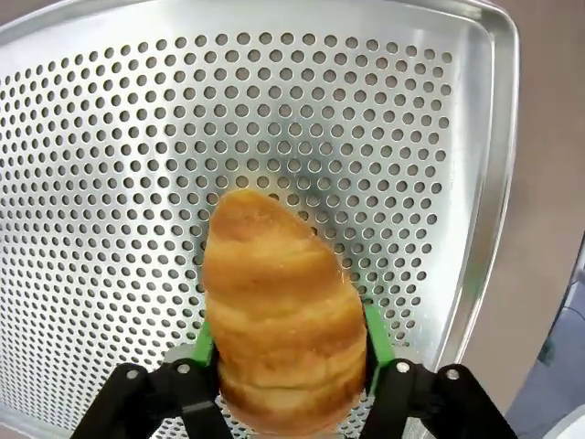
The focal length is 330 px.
How far would I have to move to get from the point at column 324, row 144 to the golden-brown croissant located at column 279, row 301 in a straight line? Answer in a sentence. The distance is about 6.3 cm.
closest to cam between the golden-brown croissant located at column 279, row 301 and the point at column 324, row 144? Tell me briefly. Going with the golden-brown croissant located at column 279, row 301.
Camera-to-point at column 326, row 170 range? Answer in a sentence. It's about 12.7 cm away.
Ranking the point at column 219, row 104 and the point at column 39, row 416 by distance from the camera, which comes out farther? Answer in a sentence. That would be the point at column 39, row 416.
Would you say the point at column 304, row 297 is behind the point at column 56, row 318, depth-wise, from the camera's view? no
Range to the point at column 382, row 280? Answer in a sentence. I'd say 14.4 cm.
I'm wondering how far the point at column 304, row 297 is from the point at column 382, row 280. Tell me briefly. About 5.8 cm apart.
